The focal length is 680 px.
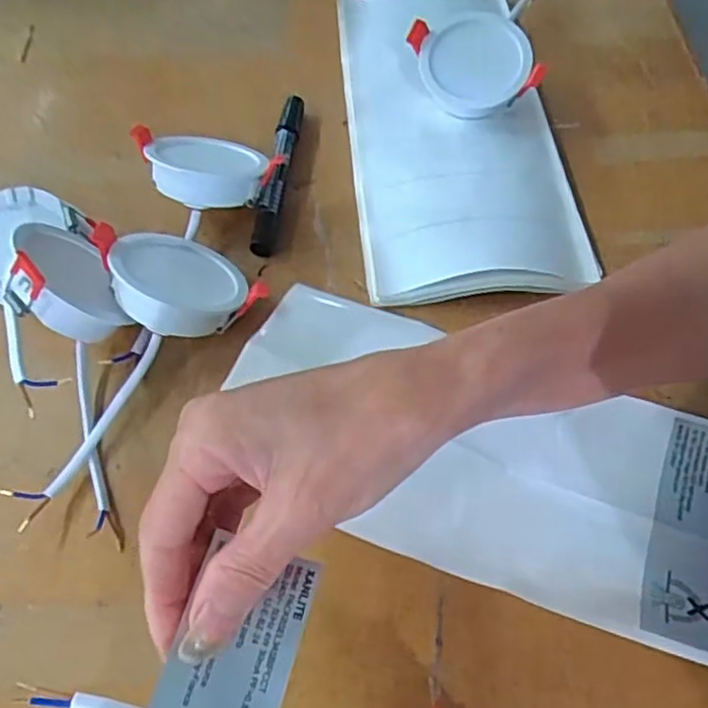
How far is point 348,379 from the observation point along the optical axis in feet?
0.739

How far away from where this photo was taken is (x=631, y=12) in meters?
0.548

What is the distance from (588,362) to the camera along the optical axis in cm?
26.8

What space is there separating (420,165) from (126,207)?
7.90 inches

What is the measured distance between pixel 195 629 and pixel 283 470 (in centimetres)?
5.7

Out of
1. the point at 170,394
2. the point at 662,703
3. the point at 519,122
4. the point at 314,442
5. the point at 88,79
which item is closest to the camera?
the point at 314,442

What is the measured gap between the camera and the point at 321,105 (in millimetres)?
496

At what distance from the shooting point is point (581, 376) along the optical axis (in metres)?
0.274

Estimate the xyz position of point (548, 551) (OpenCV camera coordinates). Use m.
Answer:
(0.086, 0.087, 0.300)

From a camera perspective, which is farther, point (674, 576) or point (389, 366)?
point (674, 576)

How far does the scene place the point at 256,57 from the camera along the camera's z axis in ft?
1.754

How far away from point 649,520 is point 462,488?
0.284 ft

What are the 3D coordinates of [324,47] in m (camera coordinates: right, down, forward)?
(-0.023, -0.238, 0.534)

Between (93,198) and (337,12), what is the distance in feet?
0.810

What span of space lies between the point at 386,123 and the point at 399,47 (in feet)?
0.262

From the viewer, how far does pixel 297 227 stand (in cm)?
42.8

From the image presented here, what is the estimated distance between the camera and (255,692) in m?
0.219

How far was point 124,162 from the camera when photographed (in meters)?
0.469

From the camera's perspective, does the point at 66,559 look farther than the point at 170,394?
No

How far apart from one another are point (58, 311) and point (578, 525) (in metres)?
0.266

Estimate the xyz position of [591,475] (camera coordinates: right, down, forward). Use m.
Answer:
(0.115, 0.059, 0.331)

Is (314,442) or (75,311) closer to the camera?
(314,442)

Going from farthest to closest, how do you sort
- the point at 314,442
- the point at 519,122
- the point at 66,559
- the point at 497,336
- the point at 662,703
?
1. the point at 519,122
2. the point at 66,559
3. the point at 662,703
4. the point at 497,336
5. the point at 314,442
